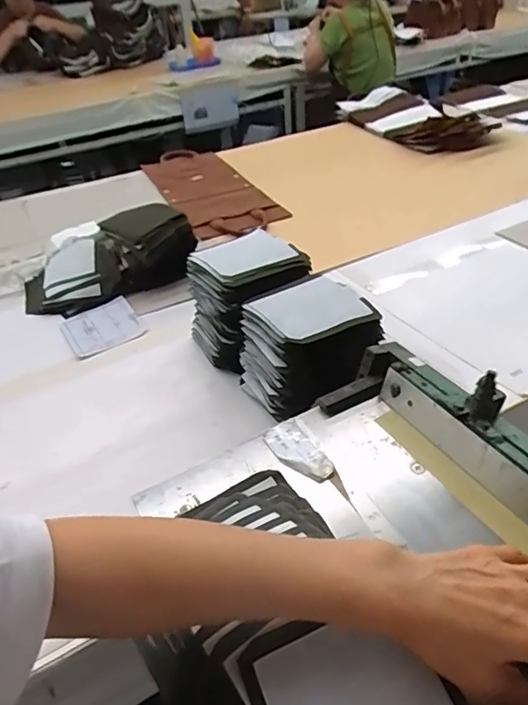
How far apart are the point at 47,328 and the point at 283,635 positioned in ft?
2.433

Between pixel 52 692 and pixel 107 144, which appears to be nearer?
pixel 52 692

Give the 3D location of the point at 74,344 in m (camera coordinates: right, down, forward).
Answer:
(-0.333, -0.015, 0.899)

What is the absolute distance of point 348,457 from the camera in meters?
0.494

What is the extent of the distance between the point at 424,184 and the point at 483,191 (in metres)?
0.156

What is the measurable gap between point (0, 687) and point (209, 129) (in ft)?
7.746

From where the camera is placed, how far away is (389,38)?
212.3 centimetres

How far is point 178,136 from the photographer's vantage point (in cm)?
229.8

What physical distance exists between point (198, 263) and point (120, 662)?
19.72 inches

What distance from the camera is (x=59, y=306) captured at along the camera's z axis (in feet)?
3.048

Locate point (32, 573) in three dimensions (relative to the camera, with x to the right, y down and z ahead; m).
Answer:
(-0.120, 0.115, 0.266)

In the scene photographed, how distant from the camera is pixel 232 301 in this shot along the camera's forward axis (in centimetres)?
70.6

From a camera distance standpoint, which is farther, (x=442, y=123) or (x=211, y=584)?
(x=442, y=123)

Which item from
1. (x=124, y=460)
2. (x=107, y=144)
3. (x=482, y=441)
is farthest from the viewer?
(x=107, y=144)

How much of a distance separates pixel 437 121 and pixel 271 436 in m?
1.182

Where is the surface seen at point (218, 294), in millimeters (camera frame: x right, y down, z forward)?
(-65, -82, 724)

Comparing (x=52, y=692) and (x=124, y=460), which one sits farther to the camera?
(x=124, y=460)

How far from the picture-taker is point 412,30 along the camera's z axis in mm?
2411

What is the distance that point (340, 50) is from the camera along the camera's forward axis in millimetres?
2076

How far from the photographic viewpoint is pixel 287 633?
0.331m

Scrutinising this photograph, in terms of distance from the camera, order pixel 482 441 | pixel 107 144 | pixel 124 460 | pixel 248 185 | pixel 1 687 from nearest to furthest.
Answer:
1. pixel 1 687
2. pixel 482 441
3. pixel 124 460
4. pixel 248 185
5. pixel 107 144

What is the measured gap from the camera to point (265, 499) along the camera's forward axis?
45.3cm

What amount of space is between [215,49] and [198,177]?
1.352 meters
